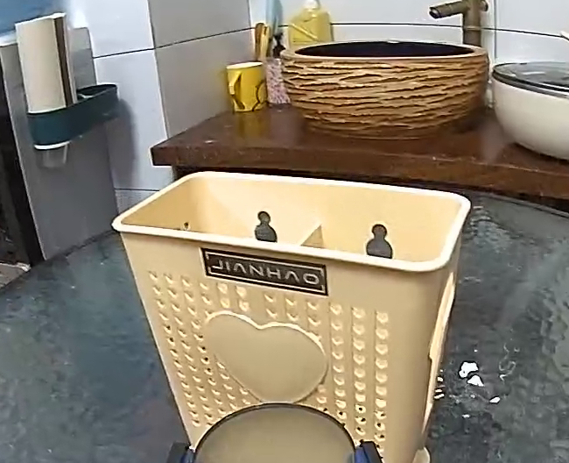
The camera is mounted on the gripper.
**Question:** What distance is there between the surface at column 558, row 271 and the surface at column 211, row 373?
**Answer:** I'd say 14.8in.

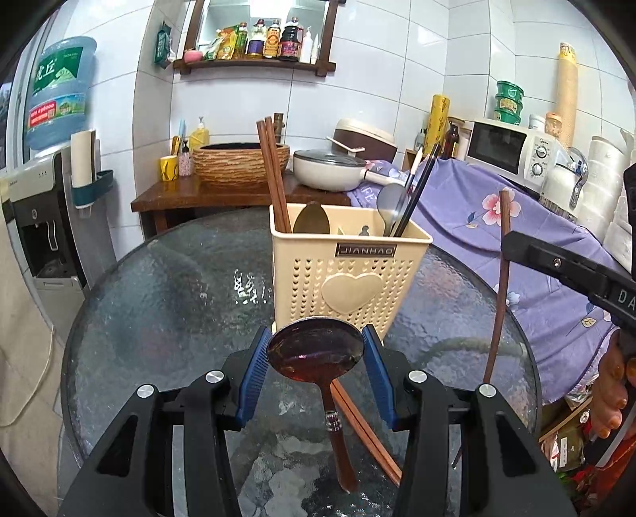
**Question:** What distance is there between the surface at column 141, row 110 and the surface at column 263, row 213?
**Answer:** I'd say 26.5in.

